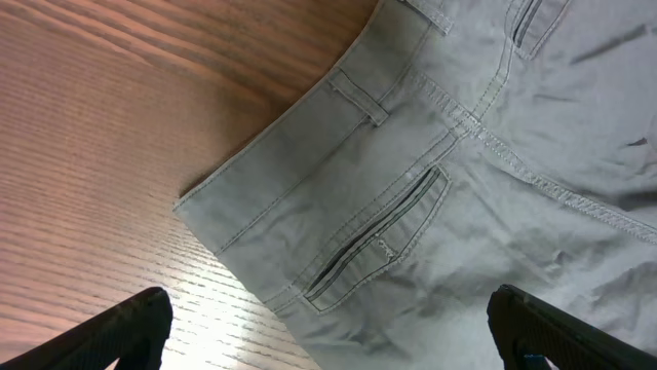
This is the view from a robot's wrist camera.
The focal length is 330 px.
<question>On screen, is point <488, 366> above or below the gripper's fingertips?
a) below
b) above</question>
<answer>a</answer>
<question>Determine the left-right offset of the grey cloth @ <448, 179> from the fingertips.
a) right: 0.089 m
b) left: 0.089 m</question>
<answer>a</answer>
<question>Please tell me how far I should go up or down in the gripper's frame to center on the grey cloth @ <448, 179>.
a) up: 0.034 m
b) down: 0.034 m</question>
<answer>b</answer>
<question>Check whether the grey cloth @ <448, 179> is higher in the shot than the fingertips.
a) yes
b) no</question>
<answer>a</answer>
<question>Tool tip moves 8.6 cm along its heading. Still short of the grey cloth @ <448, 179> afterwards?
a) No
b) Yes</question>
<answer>b</answer>
